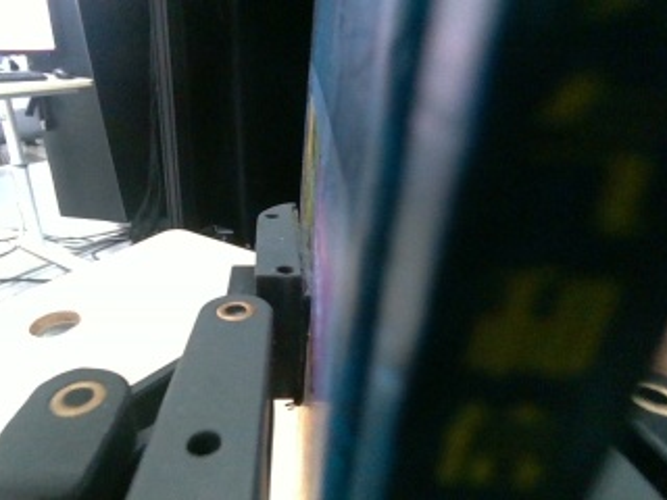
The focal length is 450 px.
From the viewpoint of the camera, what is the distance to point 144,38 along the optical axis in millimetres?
1448

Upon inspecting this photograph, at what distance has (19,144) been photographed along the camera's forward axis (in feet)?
5.465

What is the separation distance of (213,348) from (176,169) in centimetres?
158.3

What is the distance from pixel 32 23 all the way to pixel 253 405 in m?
1.951

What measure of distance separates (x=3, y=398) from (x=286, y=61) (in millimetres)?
1405

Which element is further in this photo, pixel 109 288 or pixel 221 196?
pixel 221 196

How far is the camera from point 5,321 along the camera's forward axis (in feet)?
1.386

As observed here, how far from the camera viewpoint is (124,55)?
1.435 meters

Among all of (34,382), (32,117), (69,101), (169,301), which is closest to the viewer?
(34,382)

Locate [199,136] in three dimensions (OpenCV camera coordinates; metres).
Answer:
(-0.478, -0.403, 1.557)

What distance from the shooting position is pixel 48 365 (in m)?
0.374

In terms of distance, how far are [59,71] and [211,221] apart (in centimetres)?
77.1

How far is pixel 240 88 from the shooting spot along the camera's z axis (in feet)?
4.749

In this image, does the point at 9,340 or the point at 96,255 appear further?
the point at 96,255

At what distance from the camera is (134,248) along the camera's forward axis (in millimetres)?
594

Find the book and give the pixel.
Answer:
[434,259]

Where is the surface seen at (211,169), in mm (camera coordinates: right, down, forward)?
(-452, -296, 1627)

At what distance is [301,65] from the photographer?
5.086 feet
